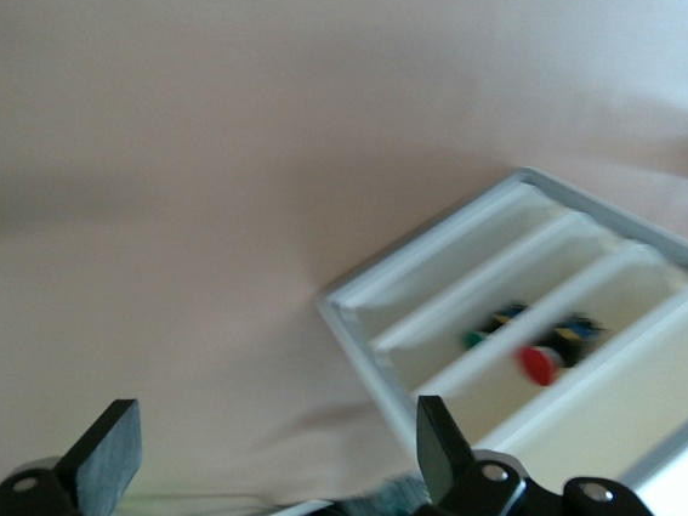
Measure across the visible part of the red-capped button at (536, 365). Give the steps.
Actual size: about 3.0 cm
Edge pixels: (526, 376), (550, 352)
Apparent size = sqrt((550 - 526)^2 + (376 - 352)^2) = 34 px
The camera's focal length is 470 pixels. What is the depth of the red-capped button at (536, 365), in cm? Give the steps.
Depth = focal length * actual size / apparent size = 470 * 3.0 / 34 = 41.5 cm
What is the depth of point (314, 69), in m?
0.372
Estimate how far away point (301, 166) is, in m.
0.416
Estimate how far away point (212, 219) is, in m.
0.407
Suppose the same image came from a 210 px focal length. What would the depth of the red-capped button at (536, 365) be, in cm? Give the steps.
Depth = focal length * actual size / apparent size = 210 * 3.0 / 34 = 18.5 cm
